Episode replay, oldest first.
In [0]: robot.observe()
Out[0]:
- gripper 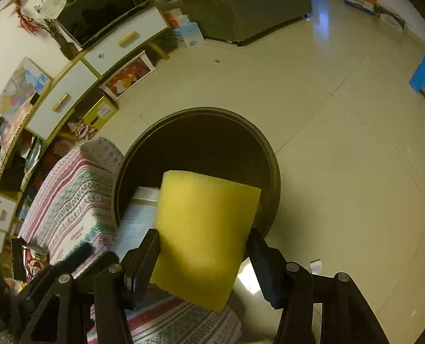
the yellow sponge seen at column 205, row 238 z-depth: 0.10 m.
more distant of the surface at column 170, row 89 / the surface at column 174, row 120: The surface at column 170, row 89.
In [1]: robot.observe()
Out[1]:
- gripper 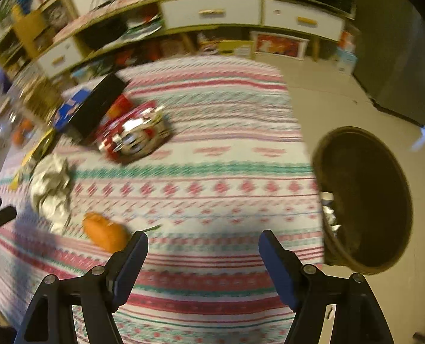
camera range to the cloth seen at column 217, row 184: 0.20 m.
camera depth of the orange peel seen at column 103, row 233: 0.15 m.
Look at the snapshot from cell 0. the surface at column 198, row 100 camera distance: 0.71 m.
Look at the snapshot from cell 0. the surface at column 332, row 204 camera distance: 0.41 m.
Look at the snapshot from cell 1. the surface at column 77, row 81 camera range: 0.89 m.
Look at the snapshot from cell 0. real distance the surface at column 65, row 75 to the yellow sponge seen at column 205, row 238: 1.03 m.
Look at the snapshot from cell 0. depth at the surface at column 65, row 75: 0.60 m.
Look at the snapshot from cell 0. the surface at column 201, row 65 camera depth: 0.83 m.
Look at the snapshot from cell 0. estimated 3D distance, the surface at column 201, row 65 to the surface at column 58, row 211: 0.88 m.
